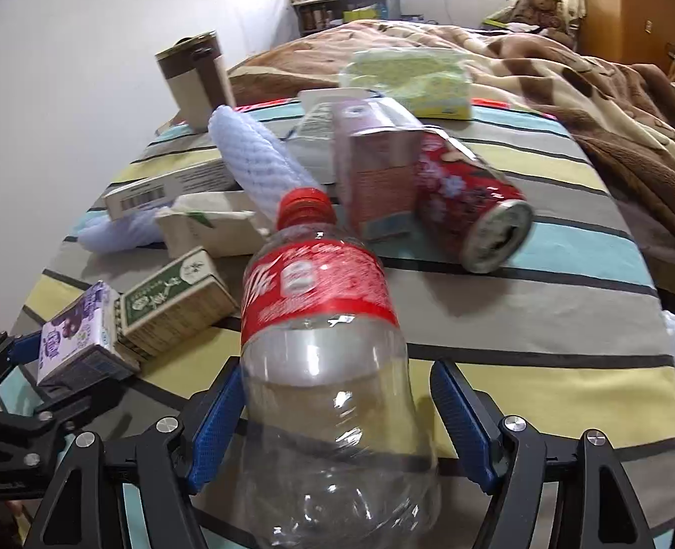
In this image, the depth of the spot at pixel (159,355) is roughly 0.153 m.
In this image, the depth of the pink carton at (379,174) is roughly 0.145 m.
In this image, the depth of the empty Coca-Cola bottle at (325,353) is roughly 0.087 m.
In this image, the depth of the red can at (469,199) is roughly 0.132 m.
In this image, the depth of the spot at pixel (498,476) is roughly 0.057 m.
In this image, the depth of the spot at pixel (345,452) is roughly 0.077 m.
